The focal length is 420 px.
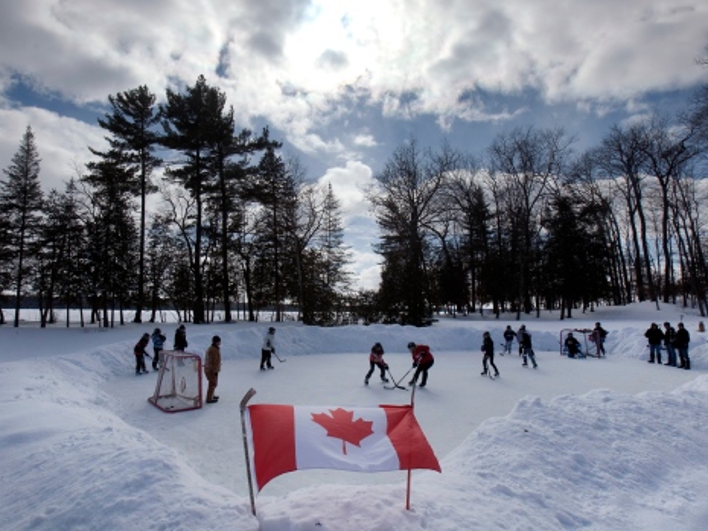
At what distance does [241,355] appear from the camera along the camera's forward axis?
20.6 meters

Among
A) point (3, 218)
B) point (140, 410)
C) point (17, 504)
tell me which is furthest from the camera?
point (3, 218)

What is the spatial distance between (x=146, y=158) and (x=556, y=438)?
28084 millimetres

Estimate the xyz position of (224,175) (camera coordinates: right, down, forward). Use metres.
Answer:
(-8.65, -5.96, 27.32)

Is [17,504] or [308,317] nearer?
[17,504]

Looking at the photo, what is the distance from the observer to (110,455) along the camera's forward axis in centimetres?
482

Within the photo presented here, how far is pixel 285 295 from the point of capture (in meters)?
33.9

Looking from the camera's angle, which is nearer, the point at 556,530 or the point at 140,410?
the point at 556,530

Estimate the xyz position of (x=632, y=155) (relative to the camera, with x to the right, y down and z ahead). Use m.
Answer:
(23.13, -9.16, 37.01)

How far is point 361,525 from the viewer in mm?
3916

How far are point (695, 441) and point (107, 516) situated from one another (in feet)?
27.3

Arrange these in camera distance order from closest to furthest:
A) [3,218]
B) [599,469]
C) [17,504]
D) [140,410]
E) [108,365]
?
[17,504], [599,469], [140,410], [108,365], [3,218]

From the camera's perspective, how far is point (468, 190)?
43890 millimetres

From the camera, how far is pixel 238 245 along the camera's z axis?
33128 millimetres

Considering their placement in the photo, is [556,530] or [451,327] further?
[451,327]

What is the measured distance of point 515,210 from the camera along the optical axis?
40.0 m

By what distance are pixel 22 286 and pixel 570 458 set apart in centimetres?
3636

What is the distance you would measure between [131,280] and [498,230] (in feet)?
115

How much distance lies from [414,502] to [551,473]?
7.06 feet

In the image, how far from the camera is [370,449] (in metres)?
4.33

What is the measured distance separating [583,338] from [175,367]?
20835 mm

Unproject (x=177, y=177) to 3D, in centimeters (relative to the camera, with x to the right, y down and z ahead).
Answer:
(-1153, -574, 2652)

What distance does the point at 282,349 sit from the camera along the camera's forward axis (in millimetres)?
22220
